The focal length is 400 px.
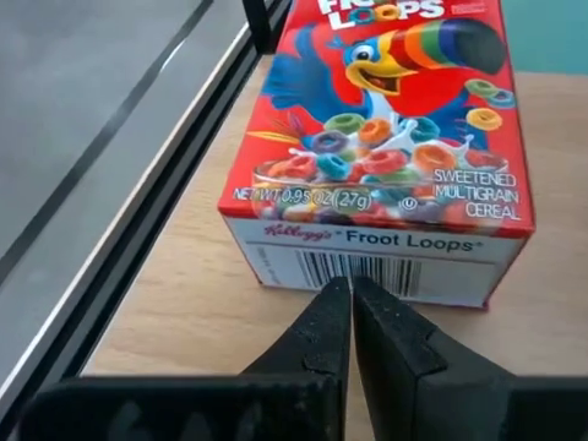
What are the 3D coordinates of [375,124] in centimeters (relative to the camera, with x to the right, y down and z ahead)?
(2.2, -2.6, 10.8)

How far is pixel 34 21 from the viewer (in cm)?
226.1

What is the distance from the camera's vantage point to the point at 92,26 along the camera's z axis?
2136 mm

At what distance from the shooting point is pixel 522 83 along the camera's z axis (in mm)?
164

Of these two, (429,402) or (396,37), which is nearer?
(429,402)

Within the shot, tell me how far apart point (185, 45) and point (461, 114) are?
2.032 metres

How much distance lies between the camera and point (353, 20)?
13.6 centimetres

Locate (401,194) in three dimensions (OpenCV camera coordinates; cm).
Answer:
(2.6, -0.6, 9.4)

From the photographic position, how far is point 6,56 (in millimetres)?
2086

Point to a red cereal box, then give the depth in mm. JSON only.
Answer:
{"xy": [390, 135], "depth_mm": 105}

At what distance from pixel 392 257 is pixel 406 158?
0.084 feet

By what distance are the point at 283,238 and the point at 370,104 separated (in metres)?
0.046

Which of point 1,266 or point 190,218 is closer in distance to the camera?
point 190,218

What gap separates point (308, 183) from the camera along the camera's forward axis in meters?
0.101

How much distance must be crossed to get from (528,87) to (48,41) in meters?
2.549

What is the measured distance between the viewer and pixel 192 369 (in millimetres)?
119

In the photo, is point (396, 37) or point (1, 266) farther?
point (1, 266)

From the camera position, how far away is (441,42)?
12.2 cm
